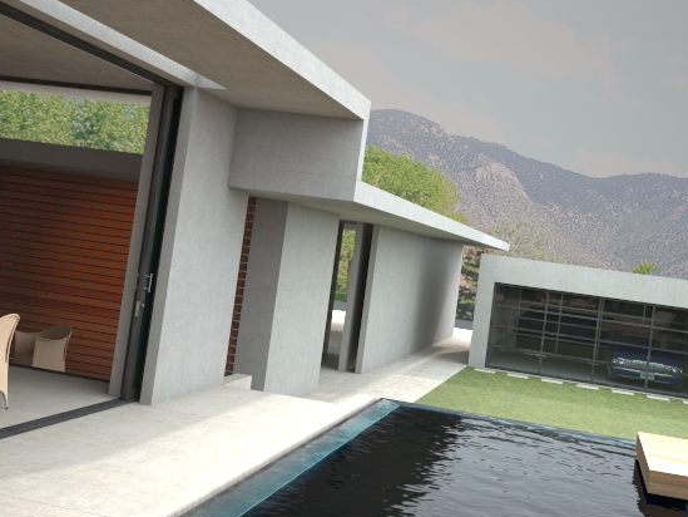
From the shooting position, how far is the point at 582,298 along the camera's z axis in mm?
27379

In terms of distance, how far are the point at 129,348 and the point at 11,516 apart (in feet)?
14.9

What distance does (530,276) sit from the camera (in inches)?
1083

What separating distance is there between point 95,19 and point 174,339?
178 inches

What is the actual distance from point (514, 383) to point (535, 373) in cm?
267

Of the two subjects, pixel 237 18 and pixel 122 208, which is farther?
pixel 122 208

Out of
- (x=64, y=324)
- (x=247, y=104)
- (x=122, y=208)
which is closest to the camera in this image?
(x=247, y=104)

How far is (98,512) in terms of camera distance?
23.3 ft

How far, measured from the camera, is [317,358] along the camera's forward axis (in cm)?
1836

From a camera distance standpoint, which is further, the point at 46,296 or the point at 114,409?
the point at 46,296

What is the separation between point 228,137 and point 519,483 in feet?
16.6

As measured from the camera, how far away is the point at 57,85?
1250 cm

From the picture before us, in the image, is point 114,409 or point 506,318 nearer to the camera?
point 114,409

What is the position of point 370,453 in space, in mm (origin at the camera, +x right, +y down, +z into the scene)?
(237, 1778, 10425)

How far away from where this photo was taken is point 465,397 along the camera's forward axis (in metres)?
21.0

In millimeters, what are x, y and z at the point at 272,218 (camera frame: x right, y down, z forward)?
(-996, -554, 15411)

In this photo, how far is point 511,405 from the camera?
20.7m

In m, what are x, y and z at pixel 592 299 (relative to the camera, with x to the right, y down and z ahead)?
(6.02, 0.96, 27.33)

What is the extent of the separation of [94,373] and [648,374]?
15.3 metres

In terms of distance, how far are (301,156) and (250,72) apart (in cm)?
282

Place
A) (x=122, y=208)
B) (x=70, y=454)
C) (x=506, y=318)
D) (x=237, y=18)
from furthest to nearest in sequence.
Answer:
(x=506, y=318) > (x=122, y=208) > (x=70, y=454) > (x=237, y=18)

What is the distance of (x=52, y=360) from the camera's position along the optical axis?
578 inches

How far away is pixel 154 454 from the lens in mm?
9022
